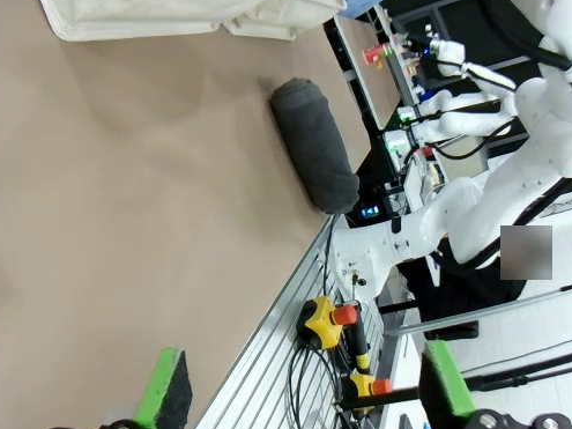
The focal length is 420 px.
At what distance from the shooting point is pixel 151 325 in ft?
0.990

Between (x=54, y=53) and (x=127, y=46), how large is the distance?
9.2cm

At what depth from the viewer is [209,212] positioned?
411 mm

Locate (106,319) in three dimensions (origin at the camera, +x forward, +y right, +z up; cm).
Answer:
(26.7, -12.5, -7.2)

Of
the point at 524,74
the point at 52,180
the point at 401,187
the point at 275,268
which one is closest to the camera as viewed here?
the point at 52,180

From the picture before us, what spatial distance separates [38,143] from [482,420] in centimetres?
29.5

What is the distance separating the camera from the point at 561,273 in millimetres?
2903

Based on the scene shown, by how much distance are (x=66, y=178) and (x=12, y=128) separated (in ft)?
0.179

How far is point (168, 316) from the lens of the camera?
320 millimetres

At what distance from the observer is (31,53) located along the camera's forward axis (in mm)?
260

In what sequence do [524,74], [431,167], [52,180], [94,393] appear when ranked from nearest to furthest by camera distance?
[94,393] → [52,180] → [431,167] → [524,74]

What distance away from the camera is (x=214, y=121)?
46.2 cm

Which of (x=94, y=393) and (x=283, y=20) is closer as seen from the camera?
(x=94, y=393)

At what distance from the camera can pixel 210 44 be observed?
501 mm

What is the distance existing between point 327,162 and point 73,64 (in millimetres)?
384

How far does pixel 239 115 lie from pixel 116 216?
0.850 ft

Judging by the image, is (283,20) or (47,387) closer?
(47,387)

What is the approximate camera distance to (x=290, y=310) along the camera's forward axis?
2.589ft

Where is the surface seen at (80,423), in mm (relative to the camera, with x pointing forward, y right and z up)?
(219, -131, -129)

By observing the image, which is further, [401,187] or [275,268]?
[401,187]

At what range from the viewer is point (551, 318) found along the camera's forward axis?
2.541 m

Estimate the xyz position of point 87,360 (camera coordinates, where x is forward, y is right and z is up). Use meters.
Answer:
(0.242, -0.131, -0.093)

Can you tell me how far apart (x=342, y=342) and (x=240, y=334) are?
0.570 m
